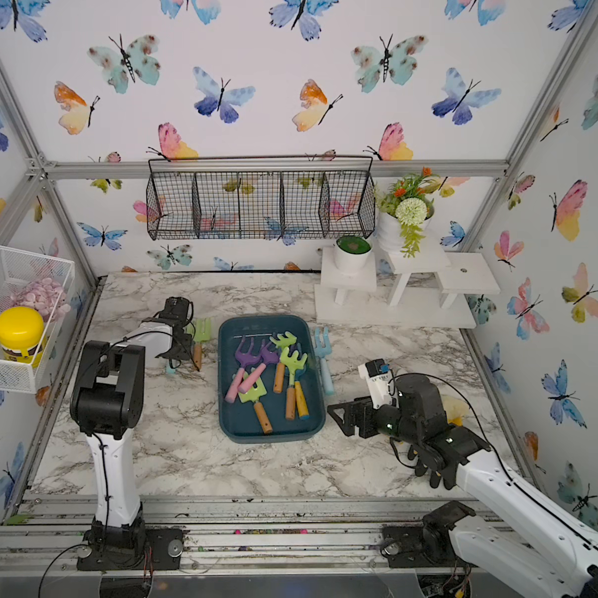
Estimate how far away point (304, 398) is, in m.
0.94
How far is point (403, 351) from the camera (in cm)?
106.4
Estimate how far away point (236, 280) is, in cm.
125.0
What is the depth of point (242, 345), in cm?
106.6
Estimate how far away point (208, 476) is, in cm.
84.6
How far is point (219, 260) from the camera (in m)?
1.25
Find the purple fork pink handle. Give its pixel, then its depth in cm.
(244, 359), 103.4 cm
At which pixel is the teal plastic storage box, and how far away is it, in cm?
(240, 422), 91.6 cm
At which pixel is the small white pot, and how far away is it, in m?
(352, 252), 0.974 m
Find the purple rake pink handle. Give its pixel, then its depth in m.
(268, 355), 1.039 m
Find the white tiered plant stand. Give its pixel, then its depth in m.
(398, 291), 1.093 m
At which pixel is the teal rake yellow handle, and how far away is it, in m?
(302, 409), 0.928 m
